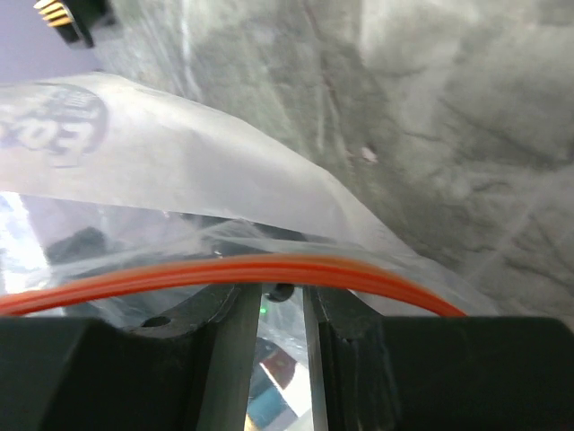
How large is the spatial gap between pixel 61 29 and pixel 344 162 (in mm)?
412

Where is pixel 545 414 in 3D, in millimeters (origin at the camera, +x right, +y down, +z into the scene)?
(21, 16, 28)

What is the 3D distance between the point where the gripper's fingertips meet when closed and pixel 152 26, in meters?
0.132

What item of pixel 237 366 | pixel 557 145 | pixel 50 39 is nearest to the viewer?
pixel 557 145

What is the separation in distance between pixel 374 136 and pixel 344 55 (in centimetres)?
1.9

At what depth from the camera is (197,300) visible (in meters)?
0.092

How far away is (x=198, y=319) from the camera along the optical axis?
78mm

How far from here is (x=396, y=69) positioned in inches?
2.54

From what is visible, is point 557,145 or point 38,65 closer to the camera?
point 557,145

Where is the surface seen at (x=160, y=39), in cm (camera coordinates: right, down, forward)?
(-6.8, -8.8, 17.7)

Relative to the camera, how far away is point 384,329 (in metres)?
0.034

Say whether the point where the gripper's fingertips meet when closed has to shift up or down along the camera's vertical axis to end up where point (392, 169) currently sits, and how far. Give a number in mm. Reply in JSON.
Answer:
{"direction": "up", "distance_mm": 29}

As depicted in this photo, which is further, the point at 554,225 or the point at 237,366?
the point at 237,366

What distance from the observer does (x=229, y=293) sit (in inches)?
3.85

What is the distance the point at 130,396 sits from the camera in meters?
0.044

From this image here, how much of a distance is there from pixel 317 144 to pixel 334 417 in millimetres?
73

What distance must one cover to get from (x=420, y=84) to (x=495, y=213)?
0.091ft

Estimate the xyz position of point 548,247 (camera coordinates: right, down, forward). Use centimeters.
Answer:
(4.4, 0.6, 6.0)

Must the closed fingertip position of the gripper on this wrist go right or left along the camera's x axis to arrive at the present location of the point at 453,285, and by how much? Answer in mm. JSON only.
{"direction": "right", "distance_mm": 47}

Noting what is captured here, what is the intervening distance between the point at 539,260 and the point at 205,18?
118 millimetres

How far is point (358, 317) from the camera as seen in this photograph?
0.079 metres

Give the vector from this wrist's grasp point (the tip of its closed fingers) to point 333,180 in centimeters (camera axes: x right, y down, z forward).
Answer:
(1.8, -2.9, -3.7)

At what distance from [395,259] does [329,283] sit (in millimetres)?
20

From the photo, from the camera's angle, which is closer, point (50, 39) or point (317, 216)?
point (317, 216)

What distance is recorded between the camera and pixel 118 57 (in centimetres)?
31.8

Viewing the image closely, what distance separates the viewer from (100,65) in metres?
0.481

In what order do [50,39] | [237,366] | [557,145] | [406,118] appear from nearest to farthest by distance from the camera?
[557,145]
[406,118]
[237,366]
[50,39]
